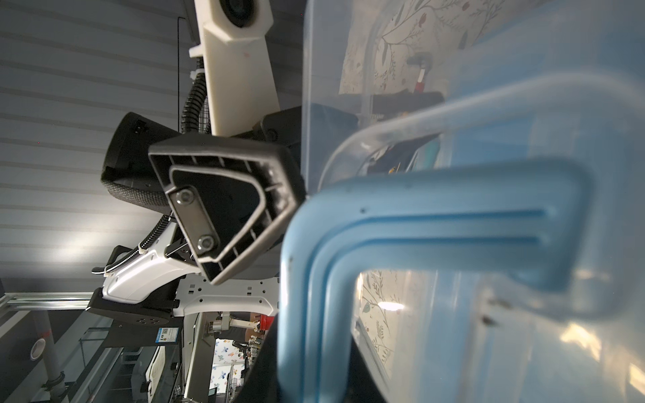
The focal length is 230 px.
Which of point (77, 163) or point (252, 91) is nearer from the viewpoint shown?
point (252, 91)

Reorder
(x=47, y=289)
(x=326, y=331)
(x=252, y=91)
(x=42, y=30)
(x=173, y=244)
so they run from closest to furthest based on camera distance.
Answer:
(x=326, y=331) → (x=252, y=91) → (x=173, y=244) → (x=42, y=30) → (x=47, y=289)

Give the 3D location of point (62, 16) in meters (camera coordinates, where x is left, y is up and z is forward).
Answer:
(0.574, 0.392, 0.521)

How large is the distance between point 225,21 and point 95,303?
1.345ft

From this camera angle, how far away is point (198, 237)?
0.338 feet

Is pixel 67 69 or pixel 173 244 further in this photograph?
pixel 67 69

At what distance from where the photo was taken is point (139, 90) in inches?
23.23

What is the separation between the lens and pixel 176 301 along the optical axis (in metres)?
0.393

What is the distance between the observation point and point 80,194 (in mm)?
638

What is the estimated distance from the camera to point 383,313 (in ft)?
1.172

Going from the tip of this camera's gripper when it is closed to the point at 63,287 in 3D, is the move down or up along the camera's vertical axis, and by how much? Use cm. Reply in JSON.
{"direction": "down", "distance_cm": 21.9}

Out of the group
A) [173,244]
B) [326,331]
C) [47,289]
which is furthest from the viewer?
[47,289]

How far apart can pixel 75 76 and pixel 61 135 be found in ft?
0.496

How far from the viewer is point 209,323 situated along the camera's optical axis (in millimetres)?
921

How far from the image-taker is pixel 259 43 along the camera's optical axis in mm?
136

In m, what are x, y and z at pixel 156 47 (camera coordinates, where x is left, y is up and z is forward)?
(0.389, 0.352, 0.569)

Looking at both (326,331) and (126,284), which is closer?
(326,331)

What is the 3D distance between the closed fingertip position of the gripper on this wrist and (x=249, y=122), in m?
0.118

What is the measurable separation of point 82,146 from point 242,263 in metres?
0.794

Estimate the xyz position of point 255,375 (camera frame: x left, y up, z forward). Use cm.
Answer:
(1.4, -4.3, 5.8)

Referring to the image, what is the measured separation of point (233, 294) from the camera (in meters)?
0.434

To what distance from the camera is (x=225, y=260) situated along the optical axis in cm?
9.6

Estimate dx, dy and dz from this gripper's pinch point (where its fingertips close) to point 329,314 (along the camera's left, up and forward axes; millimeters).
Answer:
(-5, 24, -40)

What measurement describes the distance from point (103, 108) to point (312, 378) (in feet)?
2.626

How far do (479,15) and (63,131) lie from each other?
89.0 cm

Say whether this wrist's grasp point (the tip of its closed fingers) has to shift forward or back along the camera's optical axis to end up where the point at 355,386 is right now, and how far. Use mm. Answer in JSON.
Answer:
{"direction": "back", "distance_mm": 39}

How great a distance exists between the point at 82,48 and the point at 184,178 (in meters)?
0.747
